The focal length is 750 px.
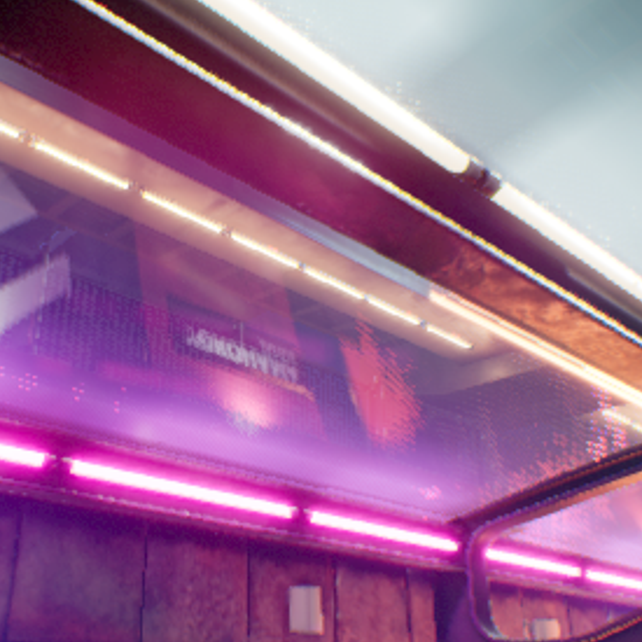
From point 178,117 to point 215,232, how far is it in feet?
48.3

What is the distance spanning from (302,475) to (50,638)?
3.36 metres

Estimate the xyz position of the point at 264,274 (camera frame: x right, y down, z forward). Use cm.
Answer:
(-155, -112, 1884)

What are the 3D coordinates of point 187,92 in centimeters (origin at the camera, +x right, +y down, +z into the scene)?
(-44, -71, 235)

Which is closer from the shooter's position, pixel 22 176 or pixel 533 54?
pixel 533 54

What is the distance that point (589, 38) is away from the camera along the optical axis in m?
14.9

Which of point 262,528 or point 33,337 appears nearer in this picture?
point 262,528

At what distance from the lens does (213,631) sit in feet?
21.4

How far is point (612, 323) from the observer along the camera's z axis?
410cm

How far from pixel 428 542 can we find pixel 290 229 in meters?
10.6

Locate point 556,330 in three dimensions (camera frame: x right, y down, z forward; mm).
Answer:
(1158, 65, 4085)

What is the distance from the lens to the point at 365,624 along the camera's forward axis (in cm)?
800

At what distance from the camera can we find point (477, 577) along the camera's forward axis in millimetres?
7848

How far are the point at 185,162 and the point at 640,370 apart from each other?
39.4 ft

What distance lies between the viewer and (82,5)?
2.02m

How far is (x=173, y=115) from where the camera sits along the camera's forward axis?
244 centimetres

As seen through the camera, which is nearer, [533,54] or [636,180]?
[533,54]

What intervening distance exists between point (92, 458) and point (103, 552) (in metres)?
1.29

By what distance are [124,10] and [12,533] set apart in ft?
14.4

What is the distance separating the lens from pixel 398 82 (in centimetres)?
1311

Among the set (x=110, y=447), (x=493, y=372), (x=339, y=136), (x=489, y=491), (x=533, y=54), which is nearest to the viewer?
(x=339, y=136)

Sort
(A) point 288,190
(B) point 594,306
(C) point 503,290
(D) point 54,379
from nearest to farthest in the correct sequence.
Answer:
(A) point 288,190, (C) point 503,290, (B) point 594,306, (D) point 54,379

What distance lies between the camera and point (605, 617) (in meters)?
11.9
